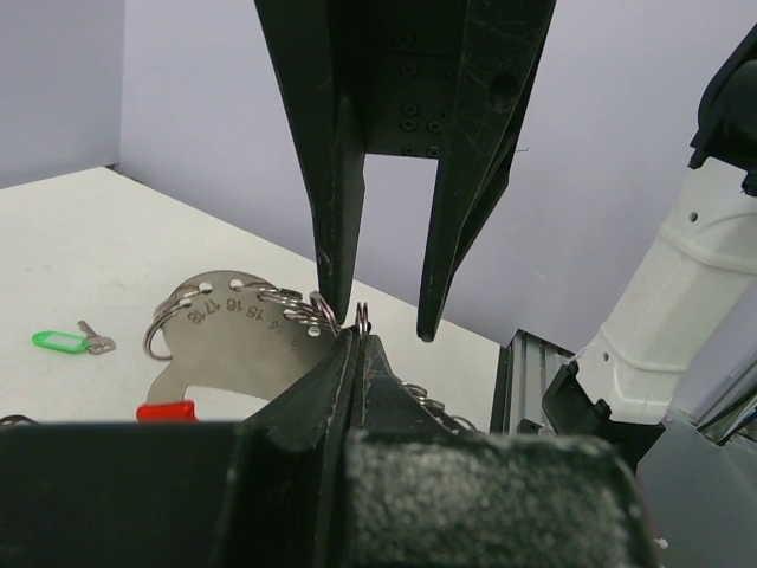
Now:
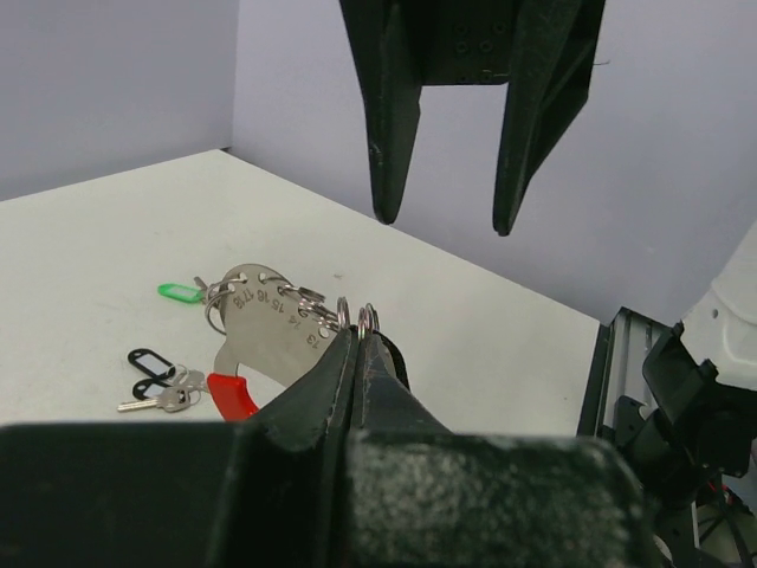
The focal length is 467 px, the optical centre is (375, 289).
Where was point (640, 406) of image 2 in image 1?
[539, 428]
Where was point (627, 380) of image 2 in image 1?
[526, 402]
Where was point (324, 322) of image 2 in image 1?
moved
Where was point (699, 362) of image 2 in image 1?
[594, 401]
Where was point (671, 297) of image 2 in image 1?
[560, 318]
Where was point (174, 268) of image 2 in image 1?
[52, 311]
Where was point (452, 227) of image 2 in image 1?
[358, 254]
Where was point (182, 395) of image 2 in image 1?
hidden
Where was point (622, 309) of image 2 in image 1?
[518, 331]
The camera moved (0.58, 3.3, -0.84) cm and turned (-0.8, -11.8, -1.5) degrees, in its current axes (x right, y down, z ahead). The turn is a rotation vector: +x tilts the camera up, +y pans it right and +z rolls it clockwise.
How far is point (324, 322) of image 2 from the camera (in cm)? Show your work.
Same point in image 1: it moved, so can't triangulate
Depth by eye ≈ 15.8 cm
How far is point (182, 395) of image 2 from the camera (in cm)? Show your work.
Same point in image 1: hidden, so can't triangulate
Depth by eye ≈ 38.7 cm
